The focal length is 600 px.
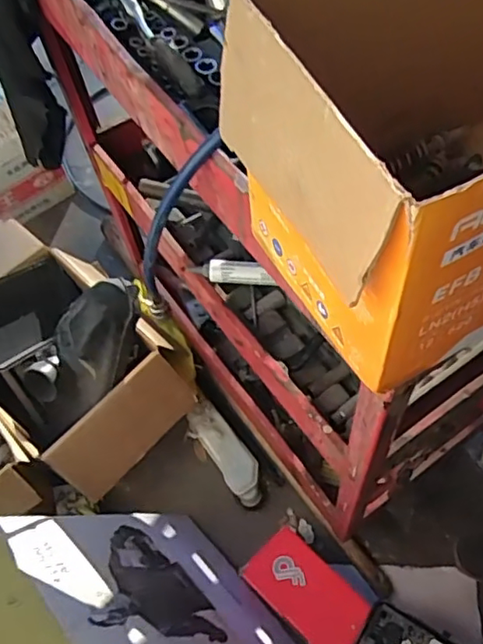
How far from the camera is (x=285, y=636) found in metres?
0.995

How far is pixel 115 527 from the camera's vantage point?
3.203 feet

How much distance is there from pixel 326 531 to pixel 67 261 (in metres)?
0.740

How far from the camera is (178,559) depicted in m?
1.005

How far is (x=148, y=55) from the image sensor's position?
647 mm

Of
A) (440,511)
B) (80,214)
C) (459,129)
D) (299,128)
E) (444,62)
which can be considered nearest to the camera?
(299,128)

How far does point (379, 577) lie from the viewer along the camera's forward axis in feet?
3.579

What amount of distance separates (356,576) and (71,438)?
0.582 m

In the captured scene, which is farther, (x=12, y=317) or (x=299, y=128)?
(x=12, y=317)

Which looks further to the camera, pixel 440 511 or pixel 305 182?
pixel 440 511

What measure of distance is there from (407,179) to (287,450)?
2.083 feet

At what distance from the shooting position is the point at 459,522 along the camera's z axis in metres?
1.126

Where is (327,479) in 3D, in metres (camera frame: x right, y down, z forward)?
(0.161, 0.290, 1.057)

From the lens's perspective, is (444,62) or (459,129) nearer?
(444,62)

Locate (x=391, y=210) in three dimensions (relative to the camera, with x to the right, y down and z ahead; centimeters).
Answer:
(6.7, -4.7, 26.1)

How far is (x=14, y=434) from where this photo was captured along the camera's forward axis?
1066 millimetres

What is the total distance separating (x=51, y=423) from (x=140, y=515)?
0.955 ft

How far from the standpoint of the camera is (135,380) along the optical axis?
3.595 feet

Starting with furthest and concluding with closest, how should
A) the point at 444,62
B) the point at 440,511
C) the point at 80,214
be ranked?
the point at 80,214, the point at 440,511, the point at 444,62

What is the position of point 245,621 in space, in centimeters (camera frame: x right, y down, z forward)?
(1.0, 50.3, 97.4)

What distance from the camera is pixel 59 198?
1.565 meters

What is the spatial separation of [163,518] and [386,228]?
3.104ft

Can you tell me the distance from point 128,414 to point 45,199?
2.264 ft
